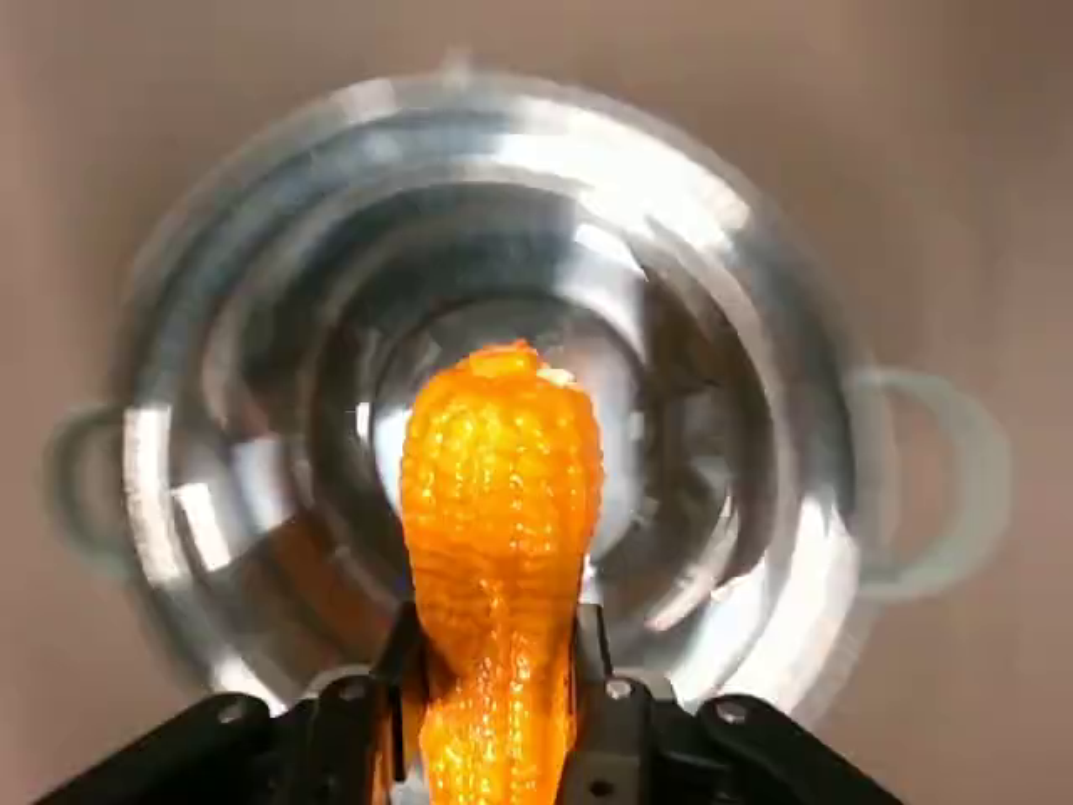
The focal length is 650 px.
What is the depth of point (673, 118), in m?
0.29
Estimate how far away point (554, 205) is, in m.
0.26
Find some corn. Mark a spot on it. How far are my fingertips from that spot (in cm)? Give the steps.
Where the fingertips would meet: at (503, 632), depth ≈ 15.6 cm
Corn: at (498, 488), depth ≈ 12.6 cm
Ahead = object depth - fingertip depth = 12.6 - 15.6 = -3.0 cm
Right of the fingertips ≈ 0.1 cm
Down from the fingertips ≈ -3.8 cm
Distance = √(ahead² + right² + down²) = √((-3.0)² + 0.1² + (-3.8)²) = 4.8 cm
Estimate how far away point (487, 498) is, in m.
0.13
